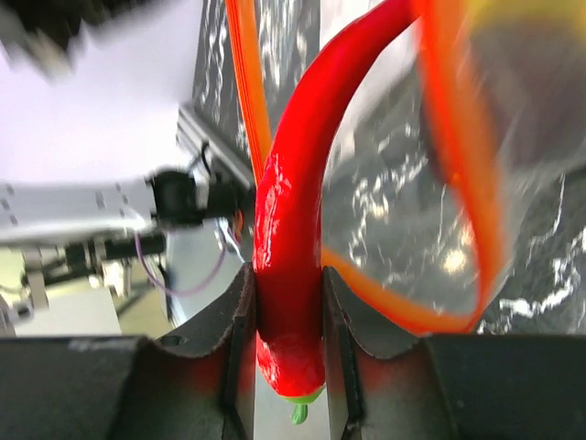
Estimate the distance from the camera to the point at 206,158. 65.1 cm.
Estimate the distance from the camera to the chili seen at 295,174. 11.7 cm.
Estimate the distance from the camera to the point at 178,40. 69.0 cm.
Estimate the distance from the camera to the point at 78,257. 86.8 cm.
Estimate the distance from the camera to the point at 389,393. 5.0 cm.
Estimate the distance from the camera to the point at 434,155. 30.1 cm.
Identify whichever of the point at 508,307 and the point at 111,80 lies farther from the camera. The point at 111,80.
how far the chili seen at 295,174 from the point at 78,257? 92.6 cm.
